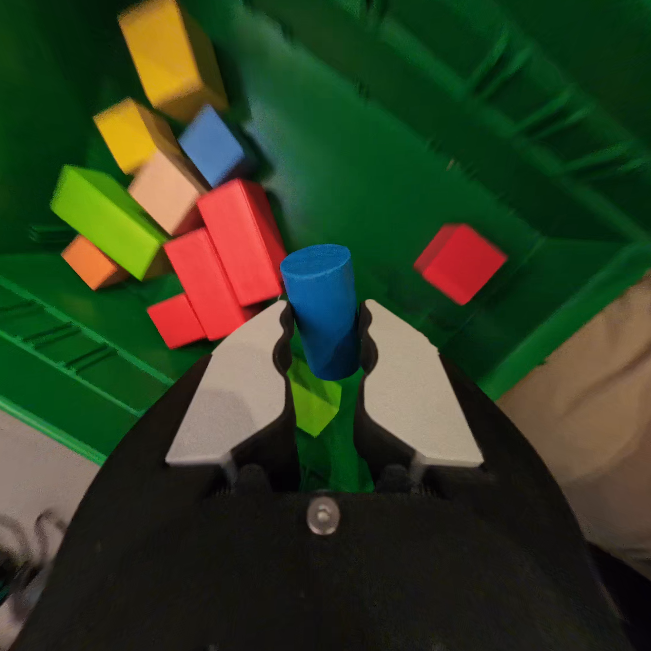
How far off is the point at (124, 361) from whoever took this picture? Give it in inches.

6.3 in

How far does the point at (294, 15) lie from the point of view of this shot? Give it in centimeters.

12.2 cm

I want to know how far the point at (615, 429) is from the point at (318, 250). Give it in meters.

0.249 m

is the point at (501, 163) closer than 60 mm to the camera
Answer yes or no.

no

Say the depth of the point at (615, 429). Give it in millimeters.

196 mm

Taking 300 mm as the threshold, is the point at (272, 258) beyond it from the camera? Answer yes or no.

no

